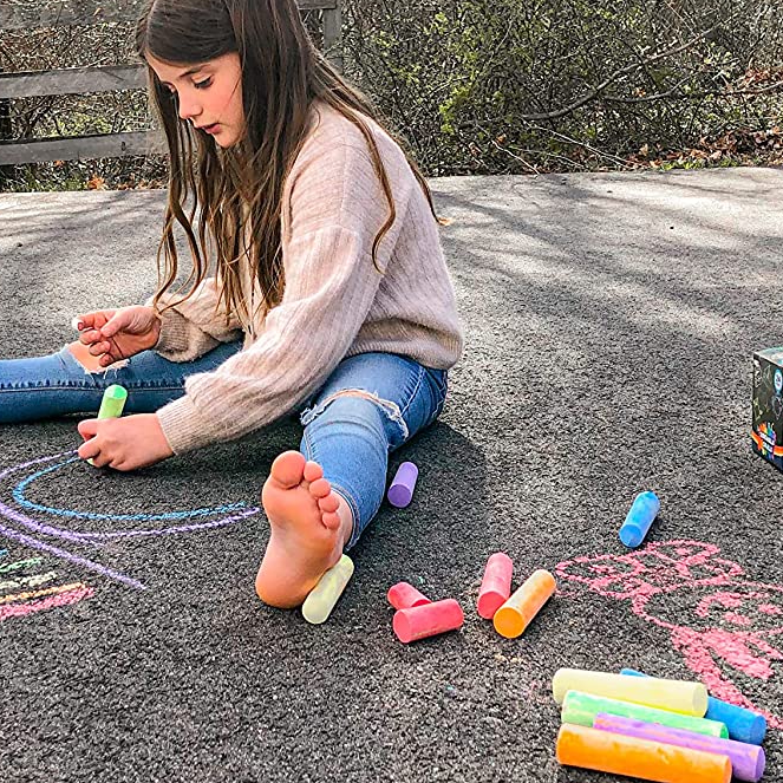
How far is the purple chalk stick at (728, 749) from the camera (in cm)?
158.3
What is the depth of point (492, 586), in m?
2.087
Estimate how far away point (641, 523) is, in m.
2.387
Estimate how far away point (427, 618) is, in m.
1.976
